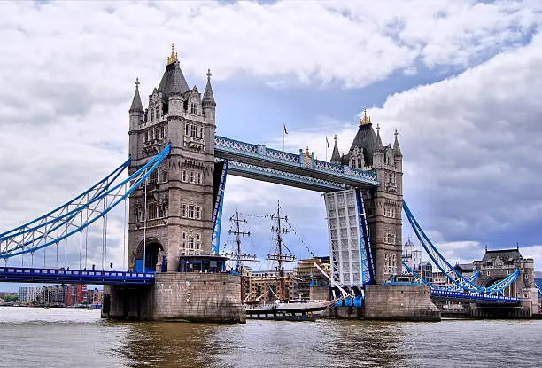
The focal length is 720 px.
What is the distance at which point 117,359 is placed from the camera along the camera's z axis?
38812mm

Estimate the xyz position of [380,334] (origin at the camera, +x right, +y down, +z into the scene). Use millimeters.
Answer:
(9775, 13455, 64438)

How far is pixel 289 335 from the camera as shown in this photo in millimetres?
62156

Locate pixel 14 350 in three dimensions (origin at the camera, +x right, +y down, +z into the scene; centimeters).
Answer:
(-1549, 1006, 4356)

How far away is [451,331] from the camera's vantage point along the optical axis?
75.8m

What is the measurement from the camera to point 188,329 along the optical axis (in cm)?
6347

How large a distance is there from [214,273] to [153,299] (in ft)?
23.7

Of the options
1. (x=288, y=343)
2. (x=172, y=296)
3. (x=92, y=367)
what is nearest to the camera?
(x=92, y=367)

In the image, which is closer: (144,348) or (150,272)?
(144,348)

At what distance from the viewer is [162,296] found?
77.1 metres

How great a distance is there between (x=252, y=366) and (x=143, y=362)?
5699 mm

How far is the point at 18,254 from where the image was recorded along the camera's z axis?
7188 cm

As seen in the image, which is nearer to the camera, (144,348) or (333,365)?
(333,365)

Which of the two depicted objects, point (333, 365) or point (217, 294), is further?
point (217, 294)

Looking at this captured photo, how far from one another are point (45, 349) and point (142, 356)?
8.32 m

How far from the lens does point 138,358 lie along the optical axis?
3906 cm

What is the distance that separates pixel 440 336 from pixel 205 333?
71.4 ft

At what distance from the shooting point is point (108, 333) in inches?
2320

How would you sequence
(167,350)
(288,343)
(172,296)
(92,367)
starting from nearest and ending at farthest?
(92,367)
(167,350)
(288,343)
(172,296)

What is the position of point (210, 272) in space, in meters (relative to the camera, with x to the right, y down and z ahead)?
(-6.67, 9.74, 79.31)

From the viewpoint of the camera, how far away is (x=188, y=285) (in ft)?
253

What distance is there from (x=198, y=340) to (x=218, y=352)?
7704 mm

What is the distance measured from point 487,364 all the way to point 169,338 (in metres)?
23.0
